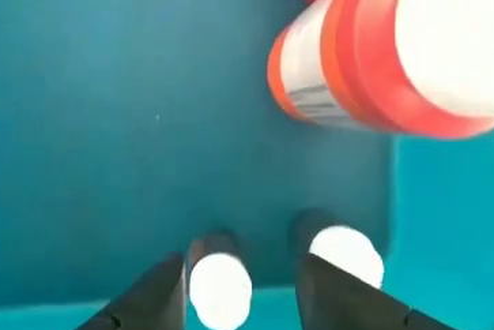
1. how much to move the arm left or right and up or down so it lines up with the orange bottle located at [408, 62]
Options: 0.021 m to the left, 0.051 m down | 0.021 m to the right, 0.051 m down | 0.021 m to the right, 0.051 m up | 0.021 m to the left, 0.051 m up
0.021 m to the right, 0.051 m up
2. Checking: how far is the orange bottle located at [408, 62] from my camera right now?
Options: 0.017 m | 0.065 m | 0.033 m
0.065 m
